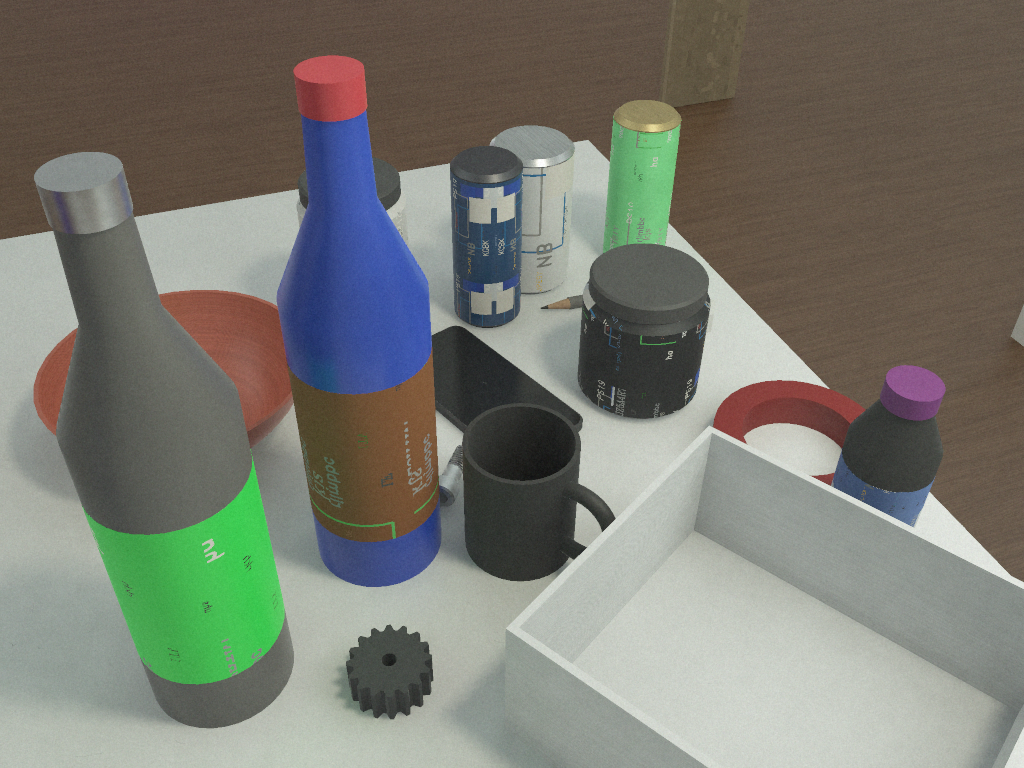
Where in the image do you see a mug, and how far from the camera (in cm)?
(530, 511), 56.2 cm

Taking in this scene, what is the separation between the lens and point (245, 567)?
470 millimetres

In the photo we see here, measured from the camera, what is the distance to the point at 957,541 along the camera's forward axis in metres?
0.63

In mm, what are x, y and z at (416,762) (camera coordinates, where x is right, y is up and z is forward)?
(-48, -192, 510)

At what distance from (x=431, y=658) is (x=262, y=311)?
1.011ft

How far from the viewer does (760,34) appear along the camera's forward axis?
357.0 centimetres

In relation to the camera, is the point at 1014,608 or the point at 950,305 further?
the point at 950,305

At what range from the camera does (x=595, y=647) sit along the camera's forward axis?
22.08 inches

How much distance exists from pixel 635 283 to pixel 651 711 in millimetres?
277

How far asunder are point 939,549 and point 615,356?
0.24 m

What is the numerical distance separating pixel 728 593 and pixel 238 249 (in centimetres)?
52.3

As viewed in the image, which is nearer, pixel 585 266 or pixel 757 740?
pixel 757 740

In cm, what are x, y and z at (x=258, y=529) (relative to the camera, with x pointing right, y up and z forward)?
(-11.9, -6.8, 47.3)

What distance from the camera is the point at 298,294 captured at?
47.9 centimetres

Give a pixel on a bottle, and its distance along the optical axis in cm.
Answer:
(358,348), 48.2 cm

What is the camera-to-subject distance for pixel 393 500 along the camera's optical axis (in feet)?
1.81

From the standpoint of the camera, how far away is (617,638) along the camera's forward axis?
22.27 inches

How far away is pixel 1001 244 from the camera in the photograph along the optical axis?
8.220 ft

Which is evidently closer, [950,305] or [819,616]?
[819,616]
